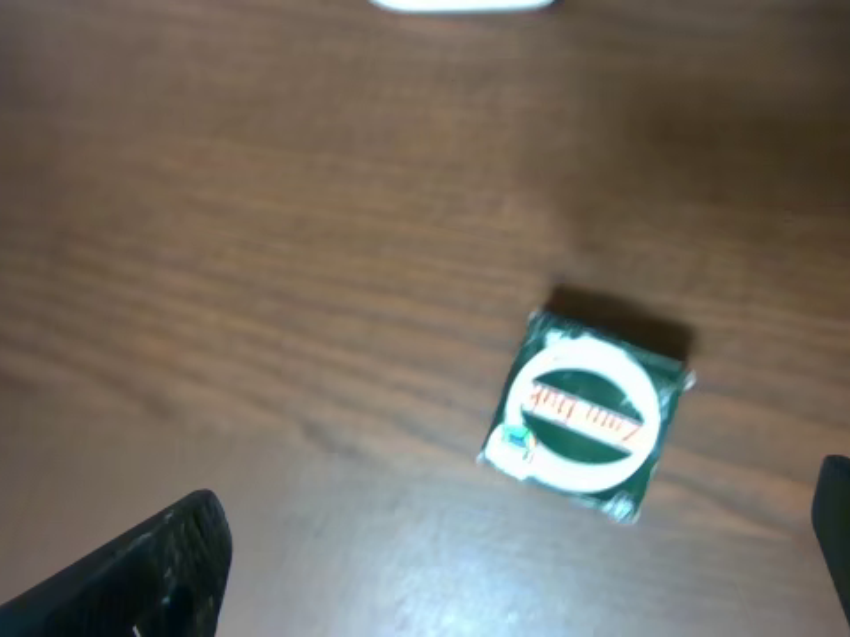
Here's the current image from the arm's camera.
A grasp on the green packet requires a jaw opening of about 6 cm.
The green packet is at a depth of 21 cm.
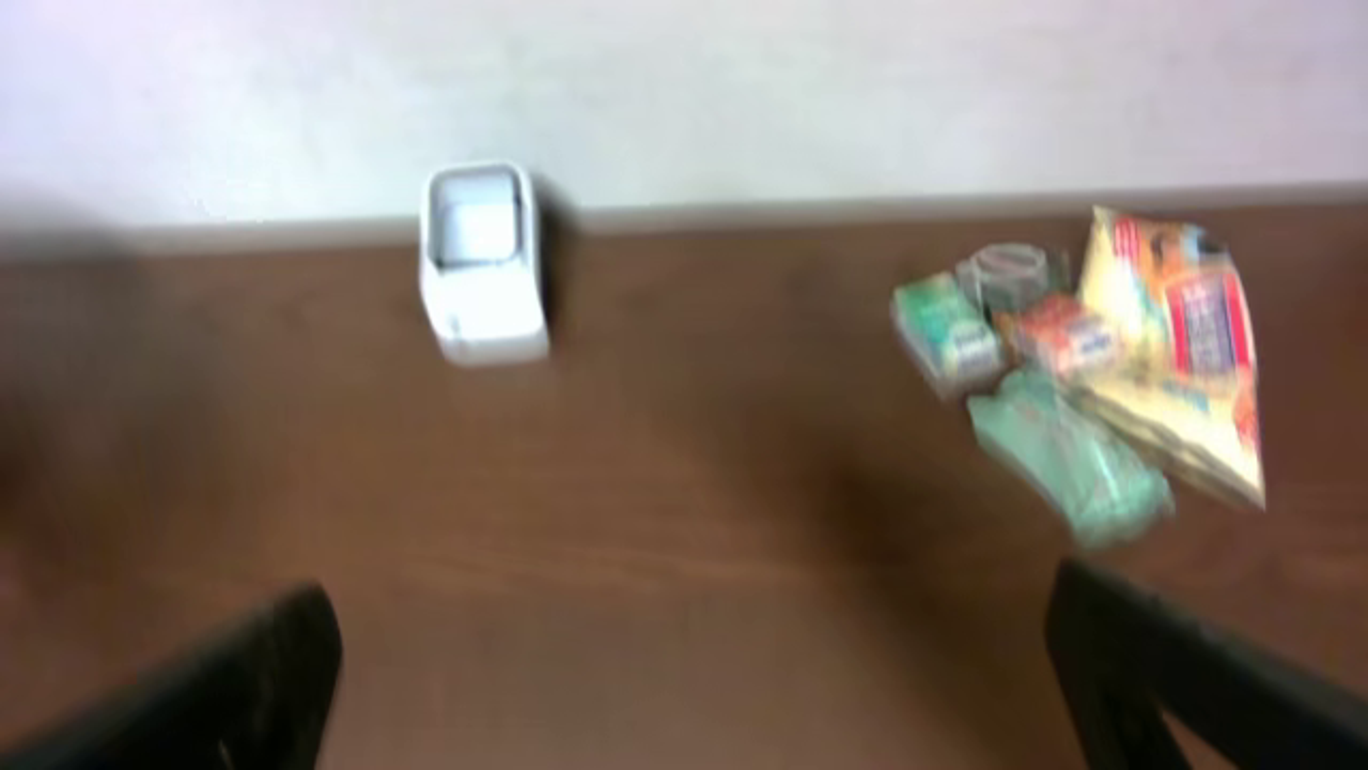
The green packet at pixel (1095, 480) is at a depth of 43 cm.
